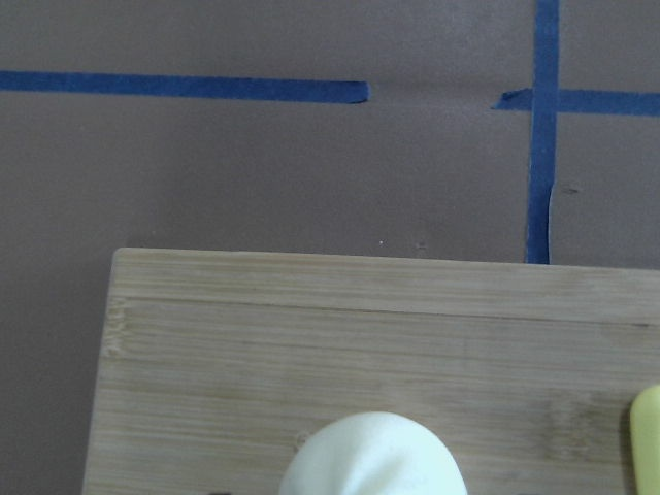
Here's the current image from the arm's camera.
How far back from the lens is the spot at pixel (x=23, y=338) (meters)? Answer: Around 0.199 m
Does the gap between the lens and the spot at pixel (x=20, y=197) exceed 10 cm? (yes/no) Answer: Yes
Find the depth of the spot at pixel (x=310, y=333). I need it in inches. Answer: Around 6.7 in
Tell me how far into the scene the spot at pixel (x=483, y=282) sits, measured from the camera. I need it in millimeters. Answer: Around 167 mm
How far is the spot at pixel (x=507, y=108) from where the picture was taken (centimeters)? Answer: Around 19.3 cm
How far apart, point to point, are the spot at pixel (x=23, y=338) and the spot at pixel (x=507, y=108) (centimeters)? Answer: Around 22.2 cm
